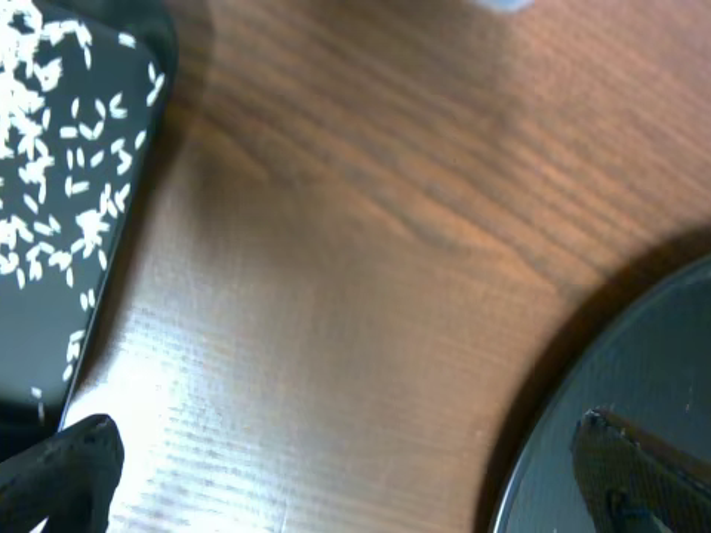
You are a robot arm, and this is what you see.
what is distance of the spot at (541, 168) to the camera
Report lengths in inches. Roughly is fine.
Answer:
10 in
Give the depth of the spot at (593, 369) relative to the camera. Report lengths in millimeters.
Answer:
262 mm
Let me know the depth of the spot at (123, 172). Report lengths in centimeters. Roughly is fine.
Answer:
19 cm
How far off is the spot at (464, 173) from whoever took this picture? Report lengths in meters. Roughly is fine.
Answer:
0.24 m
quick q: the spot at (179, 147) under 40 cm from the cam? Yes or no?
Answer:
yes
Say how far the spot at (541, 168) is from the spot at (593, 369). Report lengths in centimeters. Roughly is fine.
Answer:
11 cm
